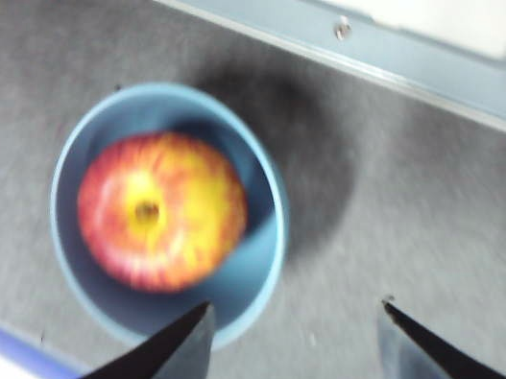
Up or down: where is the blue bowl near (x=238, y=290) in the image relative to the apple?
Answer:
down
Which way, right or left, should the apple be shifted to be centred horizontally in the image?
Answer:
right
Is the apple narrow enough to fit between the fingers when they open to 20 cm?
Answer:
yes
